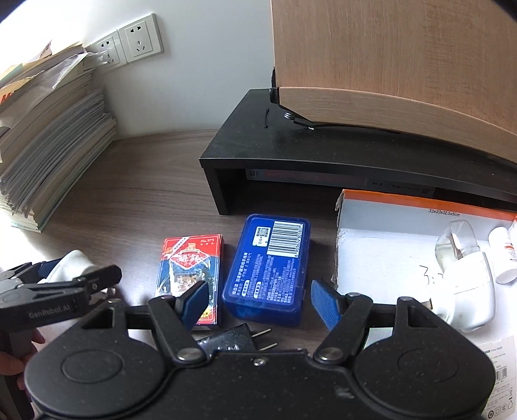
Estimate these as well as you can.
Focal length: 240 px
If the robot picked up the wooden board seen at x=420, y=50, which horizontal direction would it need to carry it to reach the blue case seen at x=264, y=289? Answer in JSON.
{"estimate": "left"}
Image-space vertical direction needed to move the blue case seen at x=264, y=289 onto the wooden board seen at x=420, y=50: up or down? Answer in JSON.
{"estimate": "up"}
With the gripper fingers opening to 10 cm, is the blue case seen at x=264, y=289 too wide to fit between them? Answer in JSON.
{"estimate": false}
